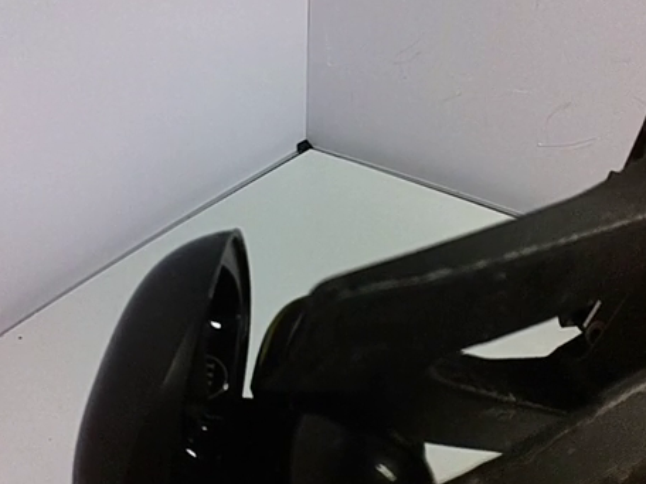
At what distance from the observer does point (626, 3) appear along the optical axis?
0.52 metres

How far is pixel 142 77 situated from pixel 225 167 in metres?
0.24

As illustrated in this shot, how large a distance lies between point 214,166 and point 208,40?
0.21m

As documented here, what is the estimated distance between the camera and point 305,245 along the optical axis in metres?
0.66

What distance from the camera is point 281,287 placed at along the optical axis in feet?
1.93

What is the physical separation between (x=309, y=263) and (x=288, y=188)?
0.20 meters

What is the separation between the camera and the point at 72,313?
0.54 m

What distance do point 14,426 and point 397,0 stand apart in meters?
0.79

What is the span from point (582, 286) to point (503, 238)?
14mm

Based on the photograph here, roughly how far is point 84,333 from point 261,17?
543 millimetres

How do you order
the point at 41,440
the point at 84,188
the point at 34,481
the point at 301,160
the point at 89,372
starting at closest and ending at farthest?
the point at 34,481 < the point at 41,440 < the point at 89,372 < the point at 84,188 < the point at 301,160

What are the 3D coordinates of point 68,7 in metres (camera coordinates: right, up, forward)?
(-0.290, 0.261, 0.448)

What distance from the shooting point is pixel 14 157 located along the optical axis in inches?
18.40

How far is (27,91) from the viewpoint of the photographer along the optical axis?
17.71 inches

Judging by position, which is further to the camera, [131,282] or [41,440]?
[131,282]

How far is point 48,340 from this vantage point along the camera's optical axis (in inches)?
19.52

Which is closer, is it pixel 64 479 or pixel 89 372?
pixel 64 479

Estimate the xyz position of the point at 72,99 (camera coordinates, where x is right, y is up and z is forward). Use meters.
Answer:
(-0.300, 0.166, 0.505)

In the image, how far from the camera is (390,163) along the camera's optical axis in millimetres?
877

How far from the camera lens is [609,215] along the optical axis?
4.8cm

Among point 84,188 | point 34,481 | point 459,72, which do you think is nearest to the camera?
point 34,481

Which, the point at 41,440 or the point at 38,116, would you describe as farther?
the point at 38,116

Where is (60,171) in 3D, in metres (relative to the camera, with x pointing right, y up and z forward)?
(-0.323, 0.082, 0.527)
